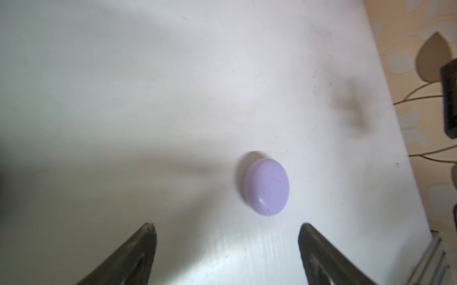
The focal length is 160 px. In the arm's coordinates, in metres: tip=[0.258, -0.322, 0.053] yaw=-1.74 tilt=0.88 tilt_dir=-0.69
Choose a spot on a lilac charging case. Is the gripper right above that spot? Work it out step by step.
Lilac charging case: at (267, 187)
Where the gripper would land: (201, 222)
Offset right in the picture: about 0.061 m
Offset up in the picture: about 0.026 m
Picture right, in the arm's axes = (cos(yaw), sin(yaw)) = (cos(-1.74), sin(-1.74)) = (-0.168, -0.986)
Picture up, in the arm's axes = (-sin(yaw), cos(yaw)) = (0.986, -0.168)
Move = offset right * picture right + offset up * picture up = 0.061 * (-0.168, -0.986) + 0.026 * (0.986, -0.168) = (0.015, -0.065) m
Target = tip + move = (0.258, -0.322) + (0.015, -0.065) = (0.273, -0.387) m
Length of the move = sqrt(0.015^2 + (-0.065)^2) = 0.067 m
Lined up (within 0.02 m)? 0.067 >= 0.02, so no
